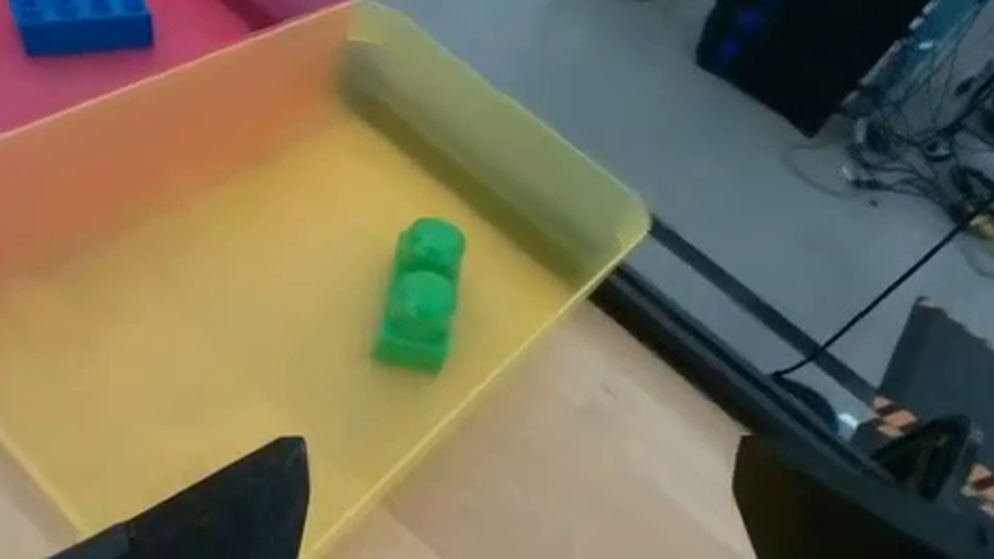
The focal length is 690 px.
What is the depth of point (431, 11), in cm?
198.8
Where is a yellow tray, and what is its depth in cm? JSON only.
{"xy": [122, 265], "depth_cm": 29.9}
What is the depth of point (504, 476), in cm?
29.4
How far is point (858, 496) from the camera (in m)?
0.08
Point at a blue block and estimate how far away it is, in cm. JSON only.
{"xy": [79, 18], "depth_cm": 34.0}
